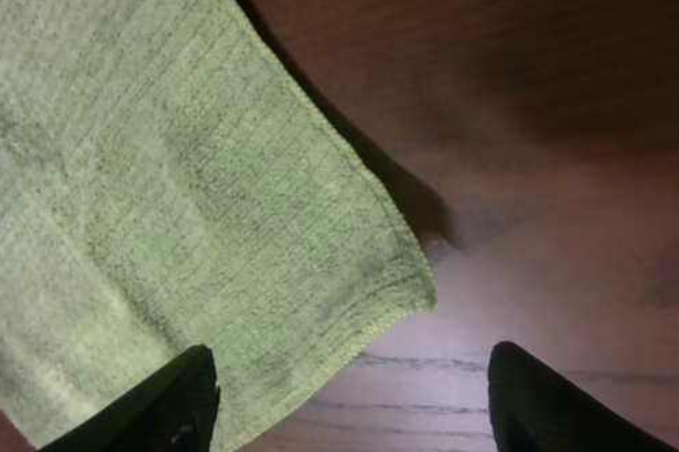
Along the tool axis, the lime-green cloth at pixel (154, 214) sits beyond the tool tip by 125 millimetres.
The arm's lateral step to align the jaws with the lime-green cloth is 95 millimetres to the left.
